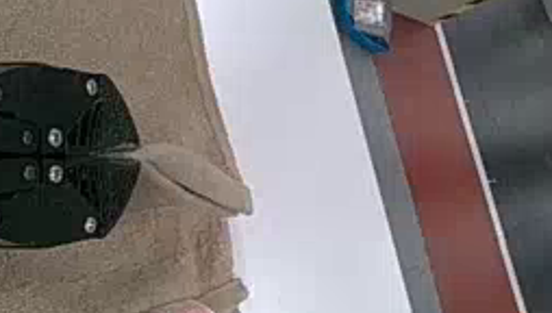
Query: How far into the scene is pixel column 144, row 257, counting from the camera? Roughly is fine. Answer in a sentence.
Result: Looking through the camera, pixel column 144, row 257 is about 0.3 metres away.
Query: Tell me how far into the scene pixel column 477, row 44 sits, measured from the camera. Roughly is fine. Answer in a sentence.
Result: In camera coordinates, pixel column 477, row 44 has a depth of 3.5 metres.
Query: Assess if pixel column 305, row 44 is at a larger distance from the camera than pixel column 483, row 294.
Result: no
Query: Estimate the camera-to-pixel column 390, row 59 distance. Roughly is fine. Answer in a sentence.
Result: From where the picture was taken, pixel column 390, row 59 is about 2.4 metres away.
